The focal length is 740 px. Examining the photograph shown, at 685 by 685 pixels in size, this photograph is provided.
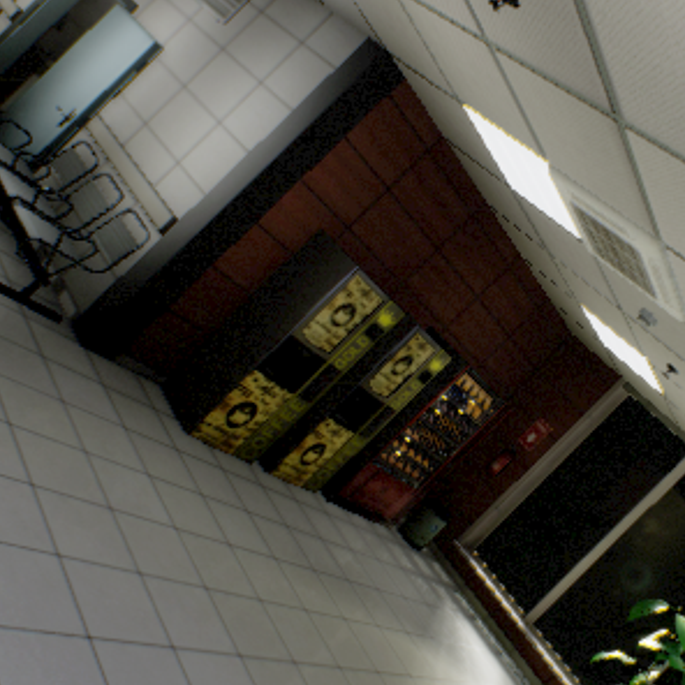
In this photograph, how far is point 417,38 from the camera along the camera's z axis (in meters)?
4.93

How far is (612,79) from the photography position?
116 inches

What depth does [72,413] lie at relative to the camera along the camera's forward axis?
5226 millimetres

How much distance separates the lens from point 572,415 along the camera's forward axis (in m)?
9.05

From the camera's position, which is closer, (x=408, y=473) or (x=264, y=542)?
(x=264, y=542)

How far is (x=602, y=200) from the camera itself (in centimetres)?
421

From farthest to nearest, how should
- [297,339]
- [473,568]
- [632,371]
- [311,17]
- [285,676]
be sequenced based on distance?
[473,568] > [632,371] > [311,17] > [297,339] > [285,676]

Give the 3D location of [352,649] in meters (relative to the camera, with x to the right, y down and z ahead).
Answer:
(0.10, 2.22, 5.35)

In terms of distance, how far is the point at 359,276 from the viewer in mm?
6174

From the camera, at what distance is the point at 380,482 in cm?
788

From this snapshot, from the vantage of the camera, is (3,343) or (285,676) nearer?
(285,676)

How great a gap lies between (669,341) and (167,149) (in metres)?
4.58

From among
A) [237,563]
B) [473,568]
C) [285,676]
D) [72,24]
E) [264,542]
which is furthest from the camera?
[72,24]

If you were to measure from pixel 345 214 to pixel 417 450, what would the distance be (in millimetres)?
2959

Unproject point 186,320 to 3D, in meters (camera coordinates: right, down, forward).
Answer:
(-1.22, -0.17, 6.60)

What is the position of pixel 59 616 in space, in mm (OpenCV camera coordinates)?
(-1185, 1203, 3513)

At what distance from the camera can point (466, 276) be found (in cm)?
790

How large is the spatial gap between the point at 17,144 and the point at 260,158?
305 cm

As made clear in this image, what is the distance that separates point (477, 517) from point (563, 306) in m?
2.91

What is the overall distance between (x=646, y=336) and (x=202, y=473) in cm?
377

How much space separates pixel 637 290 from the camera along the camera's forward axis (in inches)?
200

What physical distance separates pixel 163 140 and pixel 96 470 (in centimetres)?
339

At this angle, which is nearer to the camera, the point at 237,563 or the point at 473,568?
the point at 237,563
